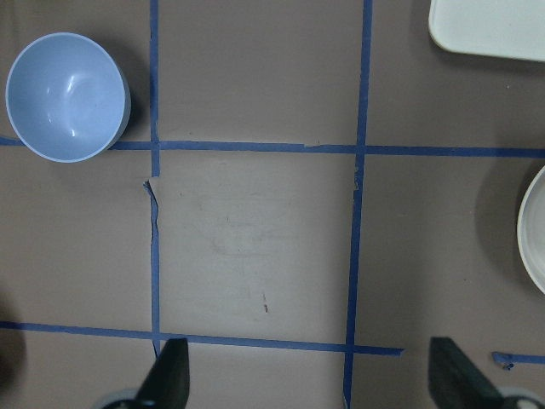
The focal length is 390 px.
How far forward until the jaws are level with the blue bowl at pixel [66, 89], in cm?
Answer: 31.3 cm
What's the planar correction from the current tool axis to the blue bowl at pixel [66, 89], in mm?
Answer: left 255 mm and up 157 mm
